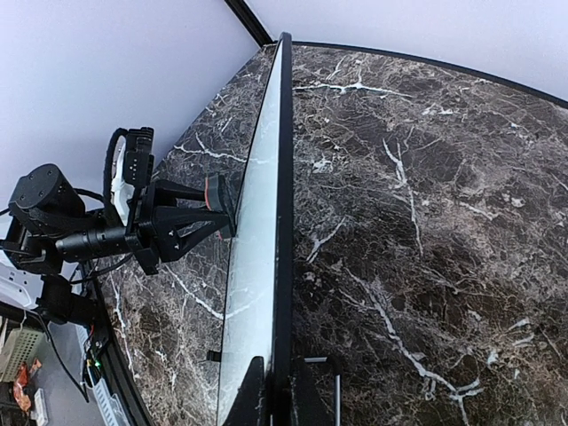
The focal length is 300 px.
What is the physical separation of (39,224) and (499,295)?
0.471 metres

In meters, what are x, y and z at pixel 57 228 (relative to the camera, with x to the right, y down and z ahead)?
(-0.231, 0.016, 0.264)

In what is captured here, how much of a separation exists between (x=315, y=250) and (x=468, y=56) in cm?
37.6

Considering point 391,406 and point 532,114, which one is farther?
point 532,114

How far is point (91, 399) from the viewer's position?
445mm

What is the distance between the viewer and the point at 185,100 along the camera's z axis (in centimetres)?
69.3

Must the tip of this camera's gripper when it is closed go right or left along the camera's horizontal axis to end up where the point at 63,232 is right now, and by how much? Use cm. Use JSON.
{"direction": "left", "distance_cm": 23.2}

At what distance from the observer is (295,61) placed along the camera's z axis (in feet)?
1.916

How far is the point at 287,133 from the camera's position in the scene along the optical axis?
5.01 inches

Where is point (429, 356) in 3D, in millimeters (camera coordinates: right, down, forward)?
(148, 137, 244)

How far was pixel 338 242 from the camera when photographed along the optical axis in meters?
0.354

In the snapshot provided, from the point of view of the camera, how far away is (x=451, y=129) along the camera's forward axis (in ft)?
1.104

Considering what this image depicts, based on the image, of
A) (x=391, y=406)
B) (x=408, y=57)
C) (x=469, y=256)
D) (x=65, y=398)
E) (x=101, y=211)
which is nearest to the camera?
(x=391, y=406)

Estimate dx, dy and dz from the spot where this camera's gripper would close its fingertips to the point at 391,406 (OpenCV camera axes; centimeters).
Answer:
(11.2, 13.4, 14.6)

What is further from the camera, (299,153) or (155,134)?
(155,134)

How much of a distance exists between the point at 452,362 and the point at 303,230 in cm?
23.8

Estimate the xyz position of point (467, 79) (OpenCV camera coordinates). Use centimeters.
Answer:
(27.8, -19.5, 35.3)

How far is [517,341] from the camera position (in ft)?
0.667

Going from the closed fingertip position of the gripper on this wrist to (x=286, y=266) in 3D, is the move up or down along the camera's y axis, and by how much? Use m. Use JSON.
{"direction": "up", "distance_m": 0.034}

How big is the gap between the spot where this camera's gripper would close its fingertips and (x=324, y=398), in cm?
23.6

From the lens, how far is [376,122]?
40.3 centimetres

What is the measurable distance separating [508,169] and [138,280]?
1.978ft

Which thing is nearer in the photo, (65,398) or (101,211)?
(101,211)

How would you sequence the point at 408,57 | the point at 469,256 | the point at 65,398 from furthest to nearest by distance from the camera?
1. the point at 65,398
2. the point at 408,57
3. the point at 469,256

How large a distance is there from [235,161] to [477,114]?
39.3cm

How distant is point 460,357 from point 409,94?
35.4 cm

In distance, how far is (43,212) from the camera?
0.781 ft
